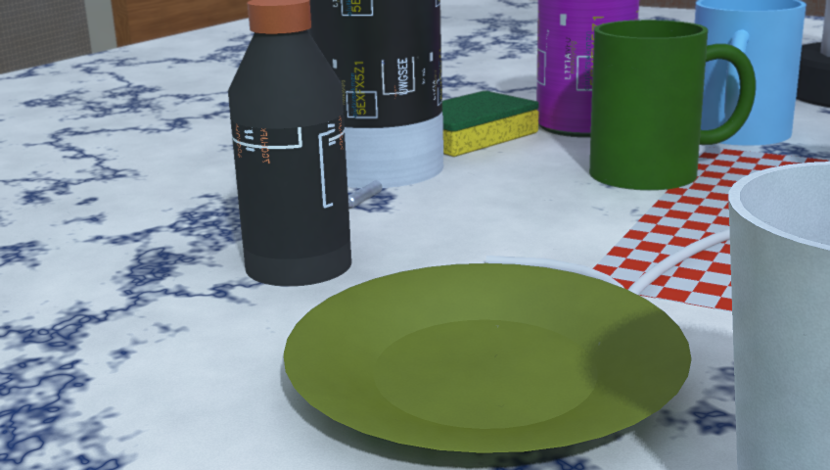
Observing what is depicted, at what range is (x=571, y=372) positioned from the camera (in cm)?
41.2

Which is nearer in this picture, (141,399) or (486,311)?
(141,399)

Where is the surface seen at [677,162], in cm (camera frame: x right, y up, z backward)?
(16.4, 4.6, -63.0)

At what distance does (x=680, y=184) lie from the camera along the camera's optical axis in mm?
637

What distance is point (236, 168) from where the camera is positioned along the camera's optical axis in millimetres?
507

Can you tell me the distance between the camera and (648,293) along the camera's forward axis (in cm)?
49.0

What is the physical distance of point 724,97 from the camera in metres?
0.71

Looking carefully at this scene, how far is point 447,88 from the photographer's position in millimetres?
916

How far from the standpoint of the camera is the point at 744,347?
0.929ft

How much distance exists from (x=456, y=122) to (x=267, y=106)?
0.25m

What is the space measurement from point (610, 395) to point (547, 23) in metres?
0.41

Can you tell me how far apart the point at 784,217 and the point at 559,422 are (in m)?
0.11

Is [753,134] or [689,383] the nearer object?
[689,383]

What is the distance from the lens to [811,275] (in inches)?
9.89

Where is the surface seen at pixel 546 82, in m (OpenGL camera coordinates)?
(0.098, 0.113, -0.751)

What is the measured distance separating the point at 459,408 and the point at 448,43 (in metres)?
0.79

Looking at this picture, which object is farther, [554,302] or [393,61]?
[393,61]
